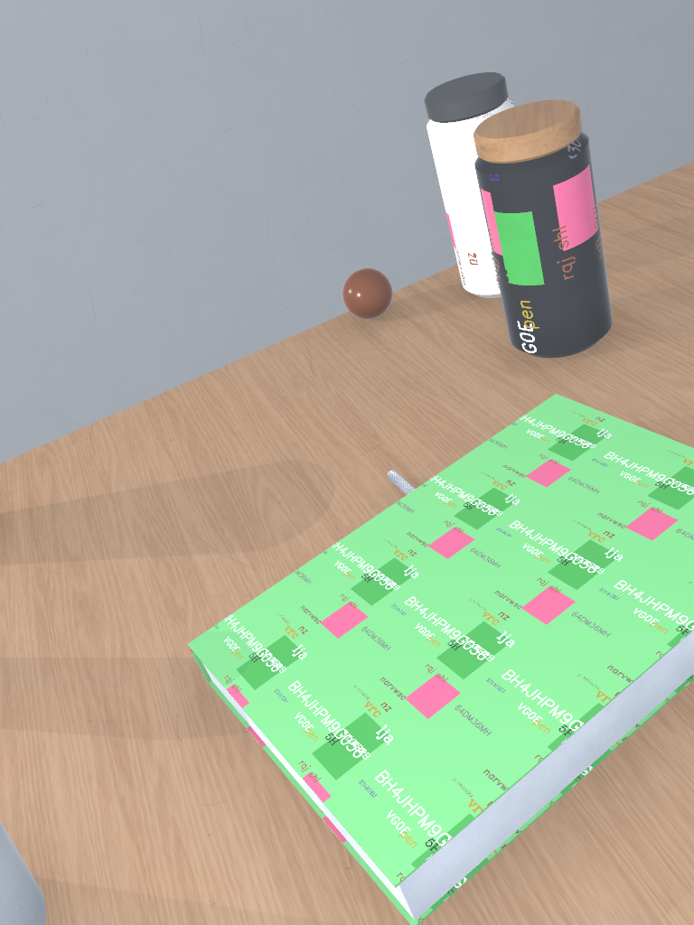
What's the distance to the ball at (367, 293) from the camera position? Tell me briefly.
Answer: Roughly 0.71 m.
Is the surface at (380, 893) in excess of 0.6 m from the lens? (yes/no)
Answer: No.
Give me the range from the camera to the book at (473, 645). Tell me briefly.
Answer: It's 0.39 m away.
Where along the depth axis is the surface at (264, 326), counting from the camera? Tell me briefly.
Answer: It's 1.04 m away.
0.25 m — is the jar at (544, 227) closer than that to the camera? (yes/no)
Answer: No.
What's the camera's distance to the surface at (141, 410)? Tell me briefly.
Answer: Close to 0.72 m.
